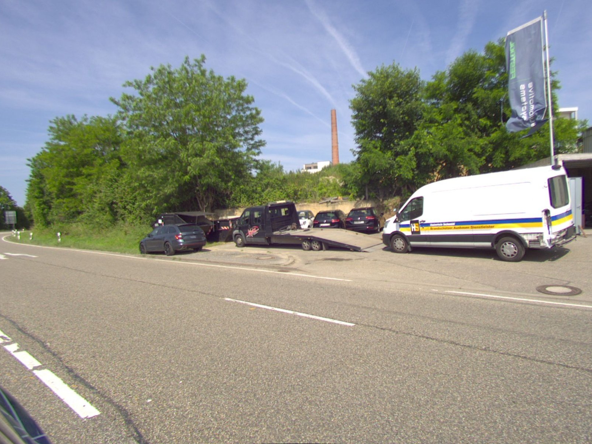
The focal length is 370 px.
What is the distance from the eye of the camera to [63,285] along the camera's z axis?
9.59 metres

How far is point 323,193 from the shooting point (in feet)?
87.7

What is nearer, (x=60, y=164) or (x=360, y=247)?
(x=360, y=247)

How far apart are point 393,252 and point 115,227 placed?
2534 centimetres

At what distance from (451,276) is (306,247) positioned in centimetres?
803

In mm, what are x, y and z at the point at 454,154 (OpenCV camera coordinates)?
(9522, -3903, 21928)

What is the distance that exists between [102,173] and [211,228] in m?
20.7

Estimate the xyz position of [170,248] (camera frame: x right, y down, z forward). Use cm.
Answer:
(-597, 124, 1759)

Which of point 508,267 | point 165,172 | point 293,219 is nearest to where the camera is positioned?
point 508,267

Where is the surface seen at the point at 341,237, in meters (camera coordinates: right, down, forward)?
(2.00, 0.67, 16.11)

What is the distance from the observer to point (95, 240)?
29178 millimetres

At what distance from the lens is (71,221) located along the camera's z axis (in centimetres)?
3887

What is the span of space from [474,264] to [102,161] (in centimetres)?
3744

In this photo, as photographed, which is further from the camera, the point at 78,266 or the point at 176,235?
the point at 176,235

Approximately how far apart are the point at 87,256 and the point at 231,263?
32.9 ft

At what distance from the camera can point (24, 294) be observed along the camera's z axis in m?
8.22

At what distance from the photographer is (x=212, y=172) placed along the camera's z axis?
24.1m

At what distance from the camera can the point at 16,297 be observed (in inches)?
311

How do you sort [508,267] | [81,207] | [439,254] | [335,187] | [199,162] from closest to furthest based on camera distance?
[508,267]
[439,254]
[199,162]
[335,187]
[81,207]

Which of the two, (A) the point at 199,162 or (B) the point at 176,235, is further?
(A) the point at 199,162

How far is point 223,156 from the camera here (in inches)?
1048

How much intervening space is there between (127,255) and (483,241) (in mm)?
16615

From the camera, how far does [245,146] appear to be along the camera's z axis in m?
27.8
